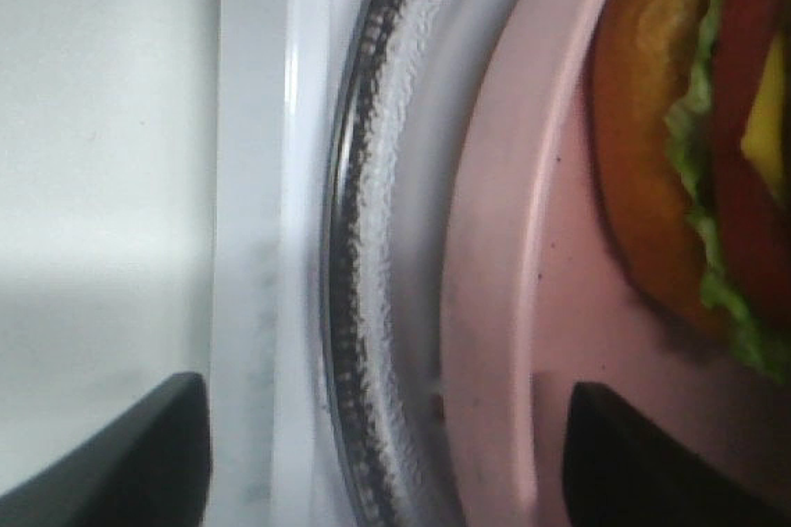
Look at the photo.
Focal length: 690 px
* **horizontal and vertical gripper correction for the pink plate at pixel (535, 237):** right by 2 cm, then up by 4 cm
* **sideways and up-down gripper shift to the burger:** right by 5 cm, then up by 5 cm
